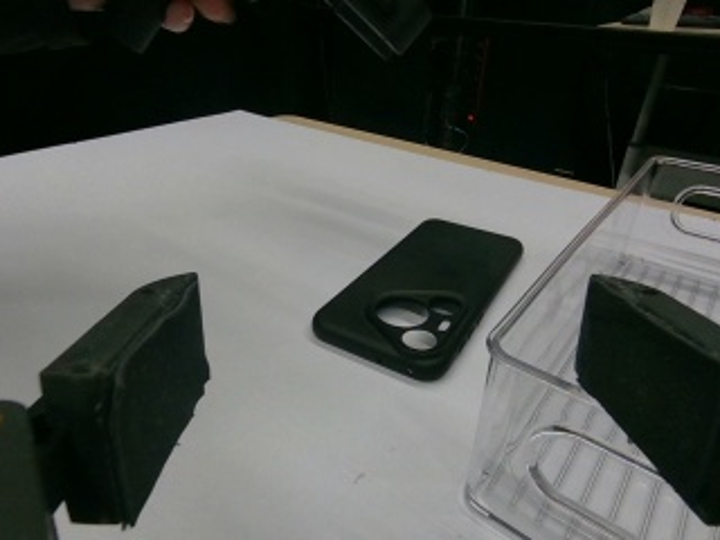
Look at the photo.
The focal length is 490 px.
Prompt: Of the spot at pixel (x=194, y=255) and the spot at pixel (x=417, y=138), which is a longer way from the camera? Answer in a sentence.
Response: Between the spot at pixel (x=194, y=255) and the spot at pixel (x=417, y=138), the object deeper in the scene is the spot at pixel (x=417, y=138).

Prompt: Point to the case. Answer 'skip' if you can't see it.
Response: (x=426, y=295)

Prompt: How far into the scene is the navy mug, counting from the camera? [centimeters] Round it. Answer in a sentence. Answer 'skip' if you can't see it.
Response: skip

